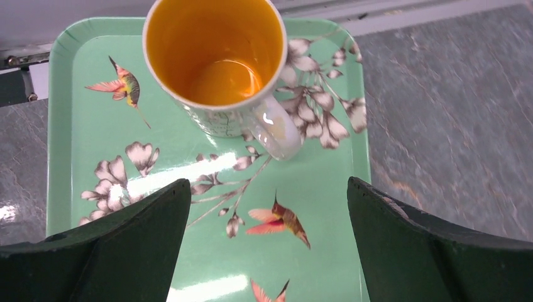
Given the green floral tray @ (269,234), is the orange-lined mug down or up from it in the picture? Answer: Up.
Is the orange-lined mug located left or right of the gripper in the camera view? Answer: Left.
